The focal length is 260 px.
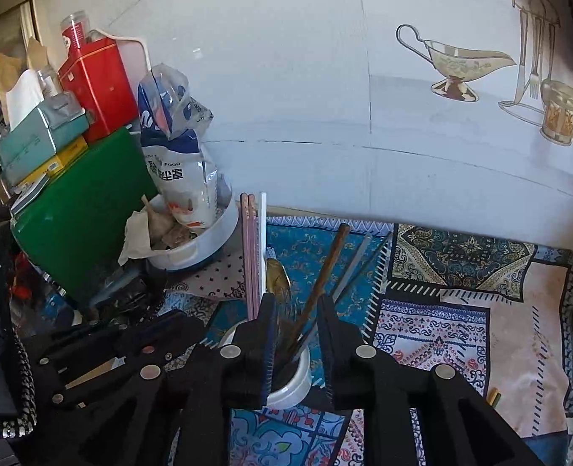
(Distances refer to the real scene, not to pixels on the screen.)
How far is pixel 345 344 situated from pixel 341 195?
12.43 inches

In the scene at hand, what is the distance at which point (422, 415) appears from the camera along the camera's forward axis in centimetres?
5.8

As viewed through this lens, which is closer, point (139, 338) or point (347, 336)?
point (347, 336)

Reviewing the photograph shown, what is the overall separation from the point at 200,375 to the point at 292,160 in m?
0.341

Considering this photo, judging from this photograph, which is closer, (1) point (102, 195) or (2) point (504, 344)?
(2) point (504, 344)

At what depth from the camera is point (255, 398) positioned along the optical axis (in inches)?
2.59

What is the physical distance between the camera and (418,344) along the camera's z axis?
11.15 inches

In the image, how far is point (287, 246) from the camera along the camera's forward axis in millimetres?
443

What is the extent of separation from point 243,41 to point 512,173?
0.377 m

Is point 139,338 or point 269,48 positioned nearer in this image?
point 139,338

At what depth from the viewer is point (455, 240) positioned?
31.5cm

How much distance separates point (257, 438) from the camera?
234 millimetres

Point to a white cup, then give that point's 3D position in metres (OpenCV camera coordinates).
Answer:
(297, 386), at (0.009, 0.135, 0.201)

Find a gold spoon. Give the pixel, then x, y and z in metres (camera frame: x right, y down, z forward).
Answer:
(278,276), at (-0.008, 0.039, 0.234)

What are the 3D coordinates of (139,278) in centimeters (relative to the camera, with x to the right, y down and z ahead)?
(-23.2, 7.0, 35.8)

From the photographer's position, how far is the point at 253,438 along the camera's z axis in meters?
0.234

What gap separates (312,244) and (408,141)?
9.12 inches

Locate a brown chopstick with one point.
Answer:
(328, 268)

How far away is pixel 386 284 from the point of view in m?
0.355

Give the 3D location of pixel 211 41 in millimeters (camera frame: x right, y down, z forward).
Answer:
(-104, -260, 274)
